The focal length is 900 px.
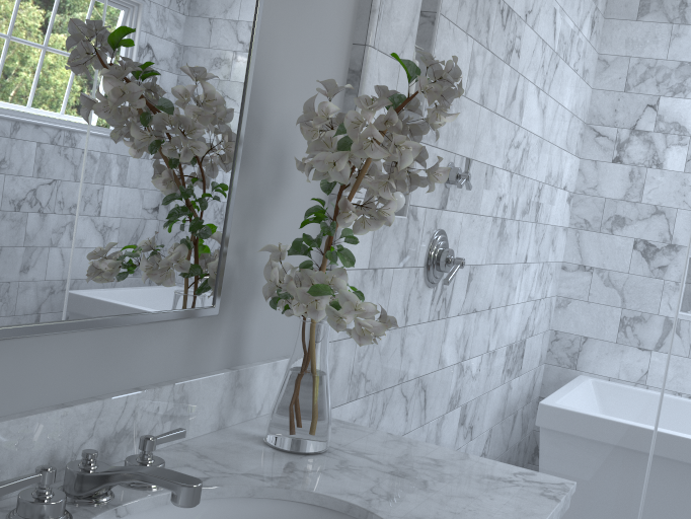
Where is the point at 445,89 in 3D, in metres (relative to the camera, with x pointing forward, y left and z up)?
(1.40, -0.16, 0.27)

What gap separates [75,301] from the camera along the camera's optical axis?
1.27 metres

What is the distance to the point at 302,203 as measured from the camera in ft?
6.09

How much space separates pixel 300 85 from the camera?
1766 mm

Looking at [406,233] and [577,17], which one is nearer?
[406,233]

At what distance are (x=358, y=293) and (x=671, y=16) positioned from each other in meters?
5.72

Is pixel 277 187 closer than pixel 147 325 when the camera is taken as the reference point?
No

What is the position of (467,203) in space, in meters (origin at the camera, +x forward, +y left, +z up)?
(5.26, -0.72, 0.33)

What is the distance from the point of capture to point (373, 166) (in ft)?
5.29

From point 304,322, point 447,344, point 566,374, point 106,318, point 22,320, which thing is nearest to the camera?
point 22,320

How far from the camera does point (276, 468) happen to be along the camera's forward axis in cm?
150

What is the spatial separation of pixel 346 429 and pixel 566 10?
16.7 ft

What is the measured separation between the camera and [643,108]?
20.5ft

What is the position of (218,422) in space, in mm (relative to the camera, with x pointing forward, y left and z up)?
(1671, 232, -299)

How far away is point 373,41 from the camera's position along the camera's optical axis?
6.32 feet

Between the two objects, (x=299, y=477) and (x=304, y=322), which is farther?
(x=304, y=322)

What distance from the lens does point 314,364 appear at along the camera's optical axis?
161cm

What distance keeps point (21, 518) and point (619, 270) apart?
5.24m

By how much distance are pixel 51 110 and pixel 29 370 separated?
352 mm

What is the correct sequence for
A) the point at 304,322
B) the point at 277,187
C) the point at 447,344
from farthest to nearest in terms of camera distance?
the point at 447,344 → the point at 277,187 → the point at 304,322

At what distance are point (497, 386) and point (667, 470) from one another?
3.63 ft

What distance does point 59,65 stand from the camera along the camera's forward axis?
3.82 ft

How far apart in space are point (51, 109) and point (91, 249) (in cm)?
21
